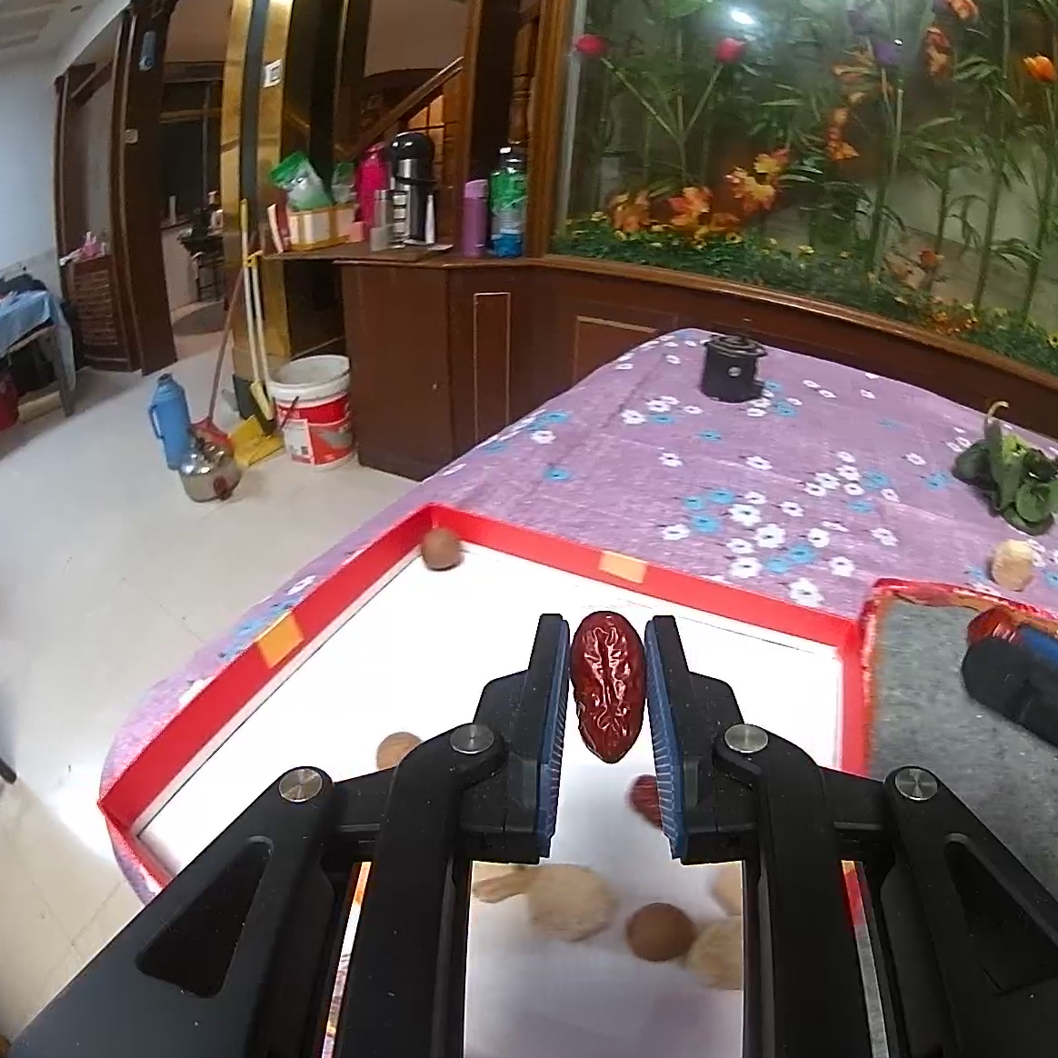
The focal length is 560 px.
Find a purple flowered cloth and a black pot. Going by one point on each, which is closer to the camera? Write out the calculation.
Purple flowered cloth: pixel (793, 472), depth ≈ 47.1 cm
Black pot: pixel (733, 369), depth ≈ 57.7 cm
Depths: 47.1 < 57.7
Closer to the camera: purple flowered cloth
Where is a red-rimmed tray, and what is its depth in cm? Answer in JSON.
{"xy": [703, 600], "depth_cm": 30.2}
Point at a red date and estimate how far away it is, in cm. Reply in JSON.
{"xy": [608, 696], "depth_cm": 11.0}
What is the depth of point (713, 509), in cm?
40.9
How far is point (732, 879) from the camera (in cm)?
17.2
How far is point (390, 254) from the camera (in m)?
1.462
